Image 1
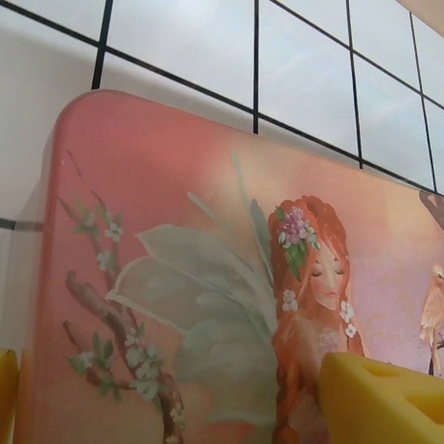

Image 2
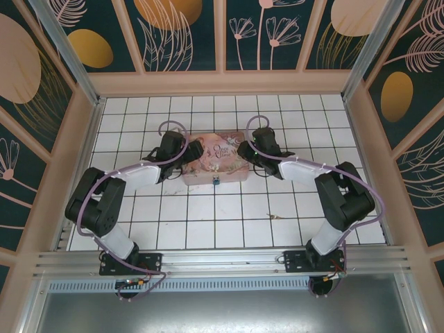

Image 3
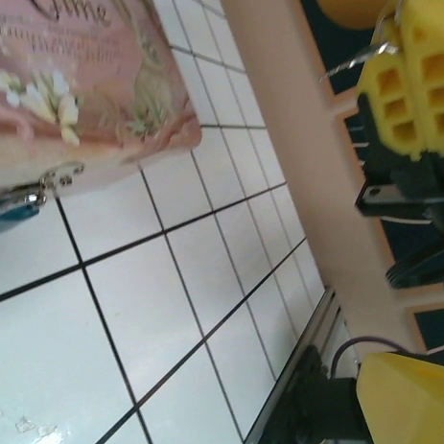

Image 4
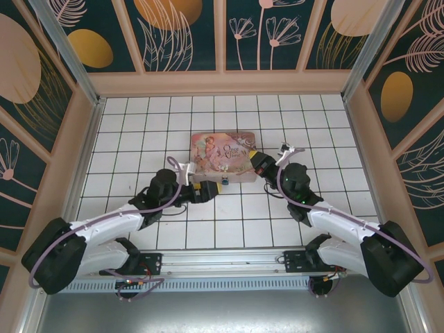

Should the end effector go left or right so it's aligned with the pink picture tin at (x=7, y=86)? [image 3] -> Compared with the jaws, the pink picture tin at (x=7, y=86) is off to the left.
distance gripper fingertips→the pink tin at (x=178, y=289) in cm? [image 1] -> Measured at the fingertips, my distance to the pink tin at (x=178, y=289) is 2.5 cm.
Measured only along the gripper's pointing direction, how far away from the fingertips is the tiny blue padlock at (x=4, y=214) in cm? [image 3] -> The fingertips would draw level with the tiny blue padlock at (x=4, y=214) after a forward move of 9.0 cm.
